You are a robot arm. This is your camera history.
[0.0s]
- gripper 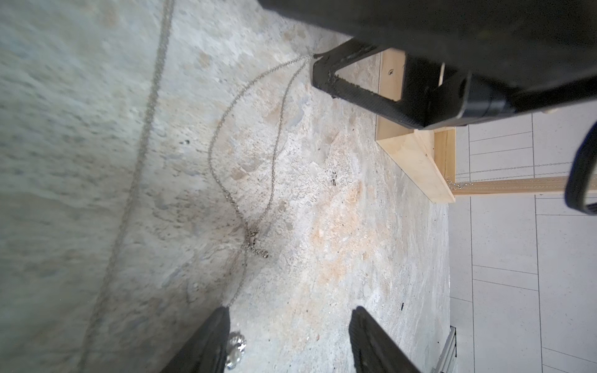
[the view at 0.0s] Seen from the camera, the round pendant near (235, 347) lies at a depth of 4.0 in.
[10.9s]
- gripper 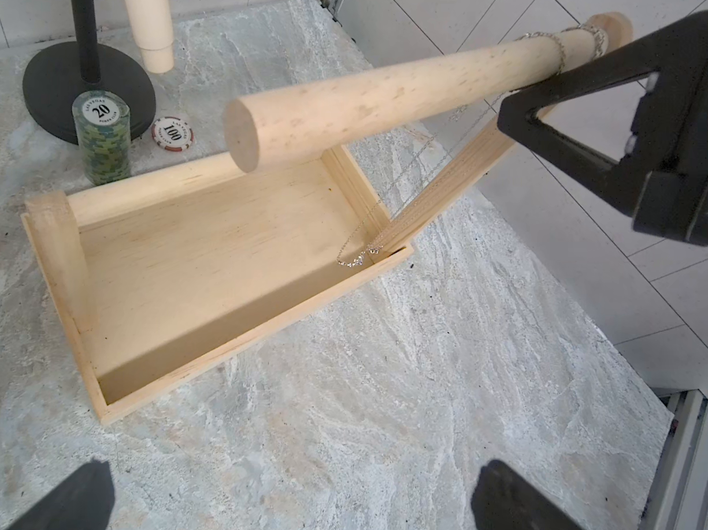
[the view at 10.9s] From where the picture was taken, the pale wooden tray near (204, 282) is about 12.3 in away.
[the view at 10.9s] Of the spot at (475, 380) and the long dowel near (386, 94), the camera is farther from the spot at (475, 380).
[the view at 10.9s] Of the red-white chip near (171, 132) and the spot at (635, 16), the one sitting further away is the spot at (635, 16).
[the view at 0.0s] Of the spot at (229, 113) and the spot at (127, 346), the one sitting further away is the spot at (229, 113).
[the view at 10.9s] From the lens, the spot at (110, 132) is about 10.3 in away.
